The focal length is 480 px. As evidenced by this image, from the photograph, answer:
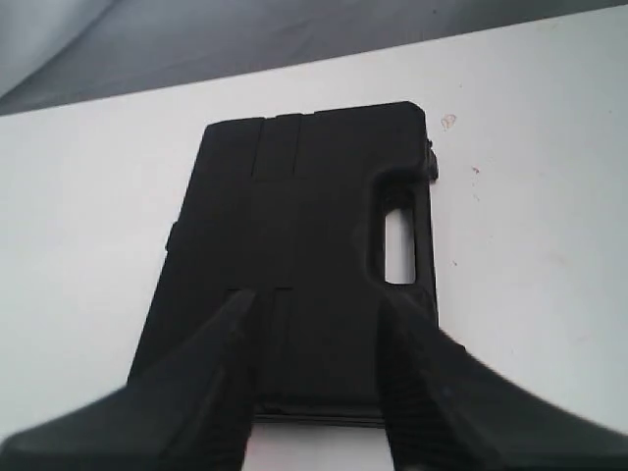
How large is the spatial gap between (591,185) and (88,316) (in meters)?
0.461

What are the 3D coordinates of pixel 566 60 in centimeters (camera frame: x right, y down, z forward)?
(26.4, -16.1, 50.8)

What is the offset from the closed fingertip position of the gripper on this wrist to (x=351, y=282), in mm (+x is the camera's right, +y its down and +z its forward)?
(26, 14, 227)

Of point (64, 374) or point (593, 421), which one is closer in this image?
point (593, 421)

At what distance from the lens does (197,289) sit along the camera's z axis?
1.215ft

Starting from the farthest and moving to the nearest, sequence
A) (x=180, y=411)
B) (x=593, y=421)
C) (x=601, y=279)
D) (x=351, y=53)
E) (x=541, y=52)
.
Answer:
1. (x=351, y=53)
2. (x=541, y=52)
3. (x=601, y=279)
4. (x=593, y=421)
5. (x=180, y=411)

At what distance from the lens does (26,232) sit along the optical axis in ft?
1.731

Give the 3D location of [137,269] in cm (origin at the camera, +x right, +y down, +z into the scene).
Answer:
(-16.8, 5.2, 46.7)

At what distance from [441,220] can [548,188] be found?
9.6 cm

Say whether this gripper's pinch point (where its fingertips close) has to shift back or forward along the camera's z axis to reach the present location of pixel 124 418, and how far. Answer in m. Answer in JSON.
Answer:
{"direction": "back", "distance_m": 0.058}

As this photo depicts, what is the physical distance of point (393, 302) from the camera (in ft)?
0.357

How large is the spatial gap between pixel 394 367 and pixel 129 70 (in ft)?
3.174

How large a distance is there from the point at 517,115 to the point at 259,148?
0.838ft

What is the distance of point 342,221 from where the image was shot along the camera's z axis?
380mm

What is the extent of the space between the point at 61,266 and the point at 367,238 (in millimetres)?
319

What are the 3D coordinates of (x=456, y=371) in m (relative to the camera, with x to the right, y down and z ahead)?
(0.023, 0.025, 0.079)

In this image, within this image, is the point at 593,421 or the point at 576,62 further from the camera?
the point at 576,62

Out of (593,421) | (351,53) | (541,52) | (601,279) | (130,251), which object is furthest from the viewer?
(351,53)

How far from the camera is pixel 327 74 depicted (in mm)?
575

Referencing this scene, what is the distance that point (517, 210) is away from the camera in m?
0.420

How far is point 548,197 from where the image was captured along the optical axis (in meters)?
0.421

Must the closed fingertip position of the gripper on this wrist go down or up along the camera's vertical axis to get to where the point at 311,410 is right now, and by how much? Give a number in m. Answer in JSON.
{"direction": "down", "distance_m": 0.089}

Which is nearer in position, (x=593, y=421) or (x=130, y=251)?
(x=593, y=421)

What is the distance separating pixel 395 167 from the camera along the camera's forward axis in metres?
0.403

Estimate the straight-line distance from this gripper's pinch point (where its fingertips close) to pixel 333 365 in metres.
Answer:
0.205

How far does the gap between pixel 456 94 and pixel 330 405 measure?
0.353 metres

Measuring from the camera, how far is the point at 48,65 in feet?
2.997
